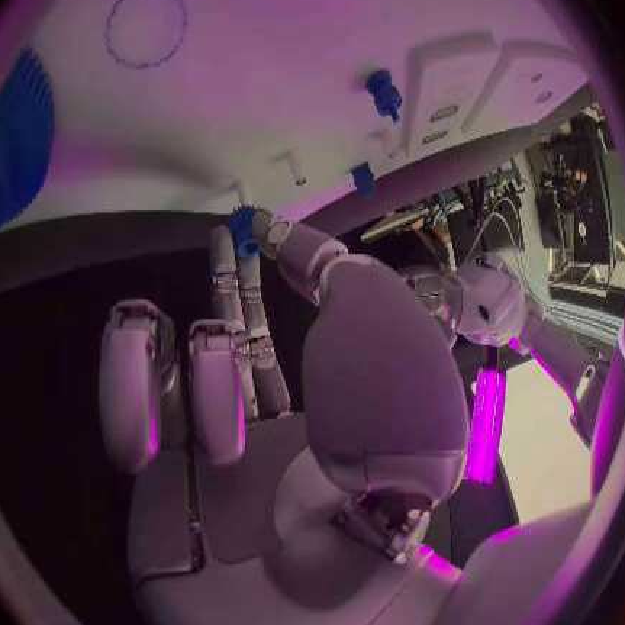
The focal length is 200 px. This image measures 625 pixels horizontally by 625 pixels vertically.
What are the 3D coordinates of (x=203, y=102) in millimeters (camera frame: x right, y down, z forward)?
(-40, -65, 50)

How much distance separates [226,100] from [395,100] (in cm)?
8.2

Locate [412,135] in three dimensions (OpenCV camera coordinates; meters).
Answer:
(0.085, -0.114, 0.124)

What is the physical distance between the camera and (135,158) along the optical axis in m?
0.052

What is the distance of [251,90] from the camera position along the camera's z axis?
0.185 feet

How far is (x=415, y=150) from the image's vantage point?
15.4 cm

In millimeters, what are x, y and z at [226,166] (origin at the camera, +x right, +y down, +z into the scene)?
(-49, -70, 96)

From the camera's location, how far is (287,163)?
0.123 m

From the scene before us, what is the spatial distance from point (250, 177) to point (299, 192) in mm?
74

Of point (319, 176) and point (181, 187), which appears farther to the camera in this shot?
point (319, 176)

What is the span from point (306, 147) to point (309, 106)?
35 millimetres

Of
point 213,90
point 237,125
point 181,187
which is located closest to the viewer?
point 213,90

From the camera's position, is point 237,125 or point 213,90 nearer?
point 213,90

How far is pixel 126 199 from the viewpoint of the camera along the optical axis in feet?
0.225

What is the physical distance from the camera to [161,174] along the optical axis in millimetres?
72

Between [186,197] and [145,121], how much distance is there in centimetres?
6.5

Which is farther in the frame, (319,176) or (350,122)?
(319,176)

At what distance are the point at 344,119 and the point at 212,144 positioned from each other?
0.078m

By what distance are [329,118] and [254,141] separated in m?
0.045

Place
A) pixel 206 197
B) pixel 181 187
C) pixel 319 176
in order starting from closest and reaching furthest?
pixel 181 187 < pixel 206 197 < pixel 319 176

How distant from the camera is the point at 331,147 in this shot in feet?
0.406

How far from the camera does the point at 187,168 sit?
0.262ft

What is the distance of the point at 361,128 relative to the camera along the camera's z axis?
111 millimetres
